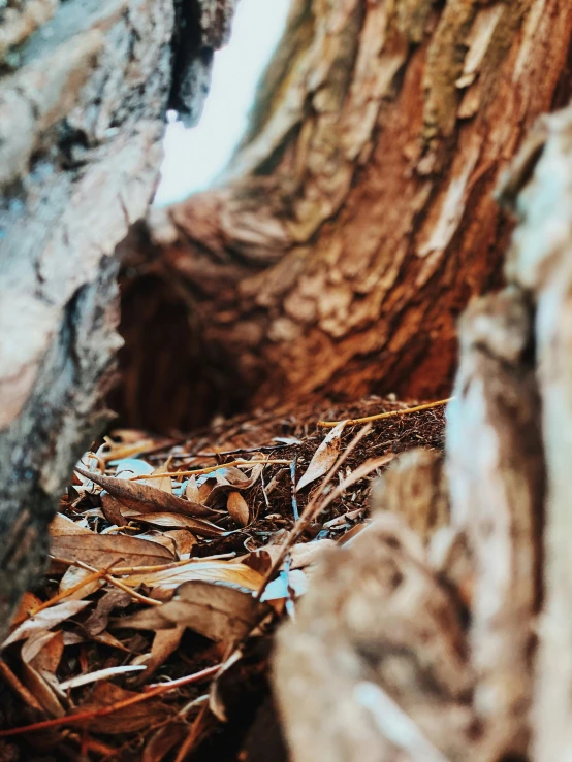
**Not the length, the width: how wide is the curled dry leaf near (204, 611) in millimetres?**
20 millimeters

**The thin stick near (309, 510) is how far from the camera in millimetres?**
408 millimeters

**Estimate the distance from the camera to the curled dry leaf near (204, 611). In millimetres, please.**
387 millimeters

